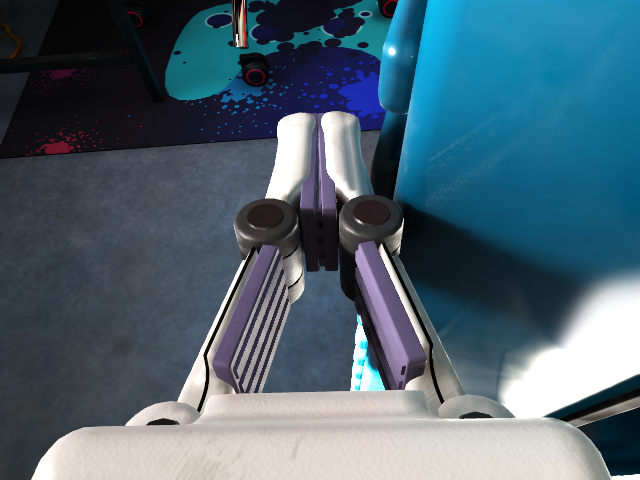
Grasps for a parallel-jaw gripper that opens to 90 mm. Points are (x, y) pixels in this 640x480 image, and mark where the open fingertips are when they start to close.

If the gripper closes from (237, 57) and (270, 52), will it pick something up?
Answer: No

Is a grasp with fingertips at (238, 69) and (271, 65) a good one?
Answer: Yes

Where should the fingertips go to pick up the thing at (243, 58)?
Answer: [[237, 64], [274, 72]]

